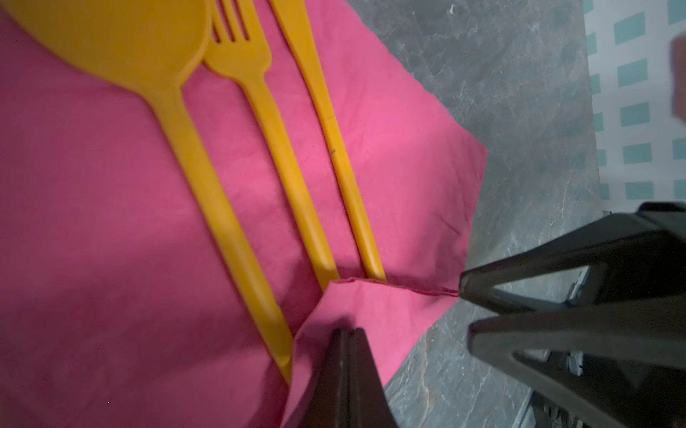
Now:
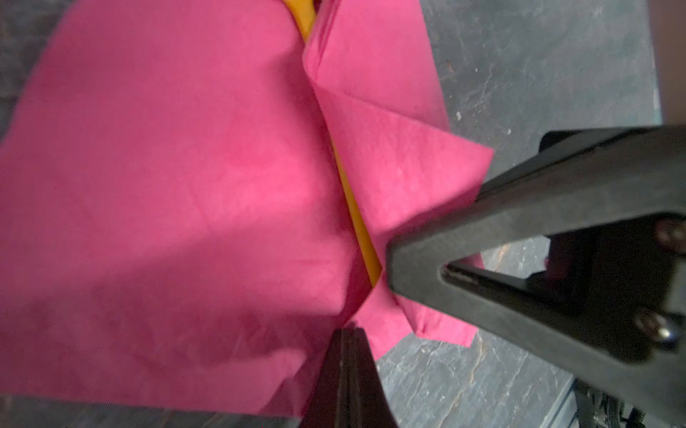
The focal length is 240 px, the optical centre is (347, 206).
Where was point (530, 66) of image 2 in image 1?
[466, 90]
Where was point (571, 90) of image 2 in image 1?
[512, 108]
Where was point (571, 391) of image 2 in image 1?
[530, 406]
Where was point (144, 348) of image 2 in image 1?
out of view
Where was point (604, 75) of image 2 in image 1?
[545, 89]
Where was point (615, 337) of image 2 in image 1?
moved
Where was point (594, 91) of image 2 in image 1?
[536, 106]
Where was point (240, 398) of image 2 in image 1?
out of view
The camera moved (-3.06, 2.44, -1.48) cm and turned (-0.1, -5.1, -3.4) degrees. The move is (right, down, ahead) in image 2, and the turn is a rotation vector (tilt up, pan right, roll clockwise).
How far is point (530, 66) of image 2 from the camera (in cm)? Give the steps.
In image 1: (466, 90)
Lens distortion: small, but non-square pixels can throw off triangulation
Depth by eye ≈ 17.4 cm
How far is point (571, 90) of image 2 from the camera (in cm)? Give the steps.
In image 1: (512, 108)
Lens distortion: small
Corrected for the turn = (512, 108) rotated by (0.1, 5.1, 3.4) degrees = (552, 112)
Shift in y = 112 - 90 = 22 px
Pixels from centre = 112 - 206 = -94 px
Depth = (focal length · move down - pixels from centre · move ahead) / shift = (240 · 2.44 - (-94) · (-1.48)) / 22 = (585.6 - 139.12) / 22 = 446.48 / 22 = 20.3 cm
